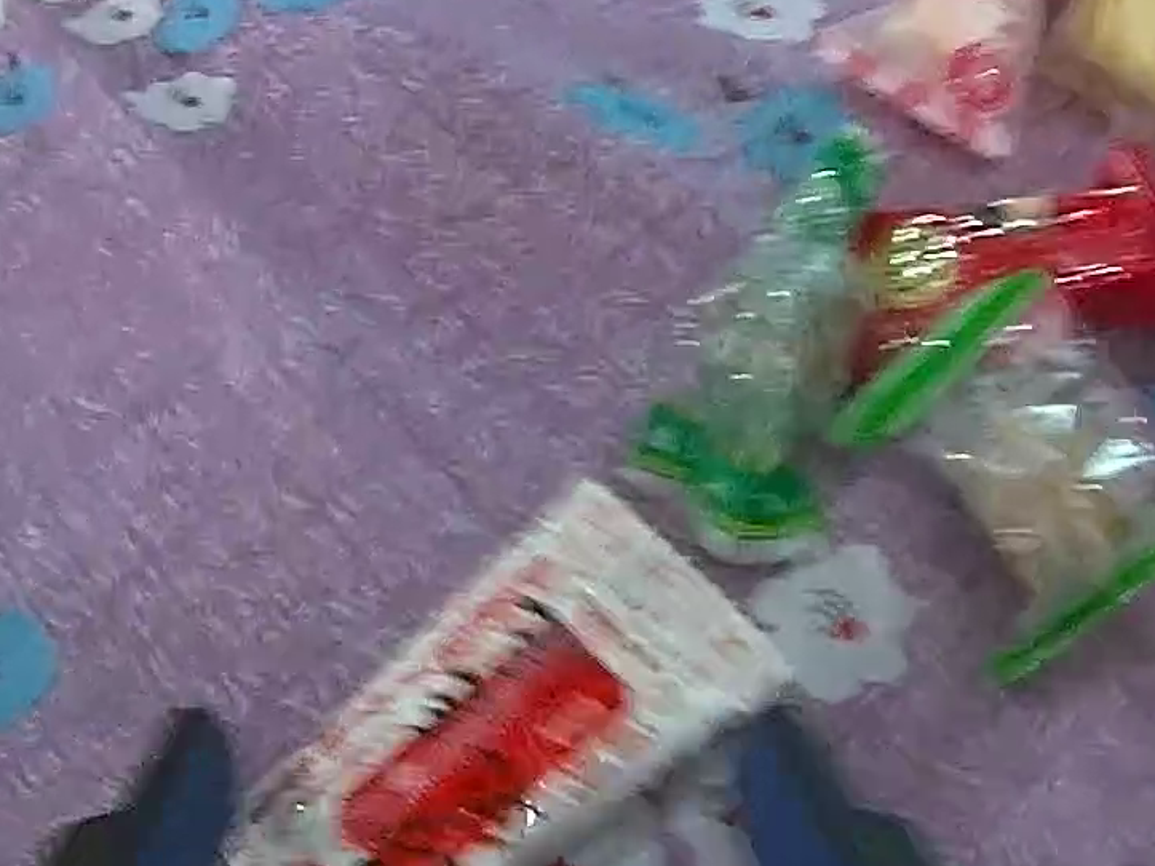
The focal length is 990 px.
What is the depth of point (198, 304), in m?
0.155
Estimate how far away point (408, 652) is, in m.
0.130
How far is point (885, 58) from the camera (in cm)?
16.0
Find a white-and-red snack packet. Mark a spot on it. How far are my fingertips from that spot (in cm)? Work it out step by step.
Where the fingertips would meet: at (484, 725), depth ~ 13.1 cm
White-and-red snack packet: at (588, 660), depth ~ 12.6 cm
Ahead = object depth - fingertip depth = 12.6 - 13.1 = -0.5 cm
Right of the fingertips ~ 1.4 cm
Down from the fingertips ~ -1.0 cm
Total distance = sqrt(ahead**2 + right**2 + down**2) = sqrt((-0.5)**2 + 1.4**2 + (-1.0)**2) = 1.8 cm
